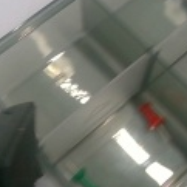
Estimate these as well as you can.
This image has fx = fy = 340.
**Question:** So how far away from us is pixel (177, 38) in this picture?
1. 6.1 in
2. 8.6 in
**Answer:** 1.

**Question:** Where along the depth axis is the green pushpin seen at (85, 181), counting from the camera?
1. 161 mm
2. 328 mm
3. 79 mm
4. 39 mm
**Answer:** 1.

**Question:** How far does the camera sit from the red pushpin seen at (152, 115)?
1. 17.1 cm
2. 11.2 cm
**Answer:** 1.

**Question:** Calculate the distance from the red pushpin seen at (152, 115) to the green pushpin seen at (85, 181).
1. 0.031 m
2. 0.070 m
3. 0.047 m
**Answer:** 3.

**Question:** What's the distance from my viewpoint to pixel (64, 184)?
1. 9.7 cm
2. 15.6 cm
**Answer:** 2.

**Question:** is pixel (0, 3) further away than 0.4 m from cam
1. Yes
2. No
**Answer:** 2.

